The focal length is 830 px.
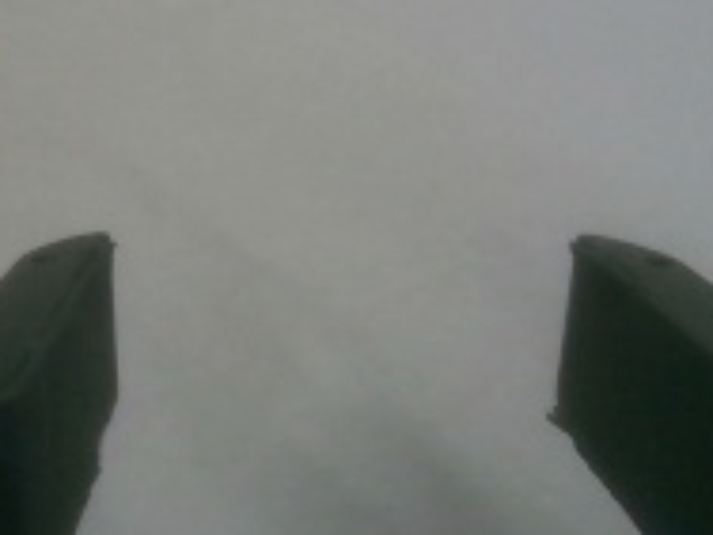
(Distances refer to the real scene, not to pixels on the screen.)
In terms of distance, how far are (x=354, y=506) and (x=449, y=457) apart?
0.018m

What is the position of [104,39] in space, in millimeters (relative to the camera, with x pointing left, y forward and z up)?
(61, 193, 55)

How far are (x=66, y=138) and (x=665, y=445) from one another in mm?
140

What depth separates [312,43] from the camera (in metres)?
0.195

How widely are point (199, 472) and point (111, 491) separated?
0.58 inches

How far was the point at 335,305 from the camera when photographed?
0.157 meters

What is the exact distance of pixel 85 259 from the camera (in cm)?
8.9

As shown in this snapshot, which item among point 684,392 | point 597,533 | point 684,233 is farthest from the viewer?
point 684,233

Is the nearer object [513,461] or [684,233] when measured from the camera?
[513,461]

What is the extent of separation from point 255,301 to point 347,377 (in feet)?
0.075

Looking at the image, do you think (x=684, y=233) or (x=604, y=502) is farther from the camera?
(x=684, y=233)

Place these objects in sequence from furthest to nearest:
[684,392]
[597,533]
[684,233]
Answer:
[684,233] > [597,533] > [684,392]

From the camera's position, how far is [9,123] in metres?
0.178

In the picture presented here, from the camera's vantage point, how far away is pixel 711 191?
176mm

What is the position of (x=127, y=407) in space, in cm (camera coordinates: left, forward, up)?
(4.1, 14.4, -2.5)

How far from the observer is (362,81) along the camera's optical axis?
0.189 meters

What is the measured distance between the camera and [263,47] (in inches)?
7.62

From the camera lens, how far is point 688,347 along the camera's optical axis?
0.080 m

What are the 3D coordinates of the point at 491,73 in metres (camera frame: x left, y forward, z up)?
(-0.030, 0.192, 0.045)

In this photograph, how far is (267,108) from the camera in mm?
183

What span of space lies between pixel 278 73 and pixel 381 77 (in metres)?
0.024

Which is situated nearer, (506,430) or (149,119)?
(506,430)

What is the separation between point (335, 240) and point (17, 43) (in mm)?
96
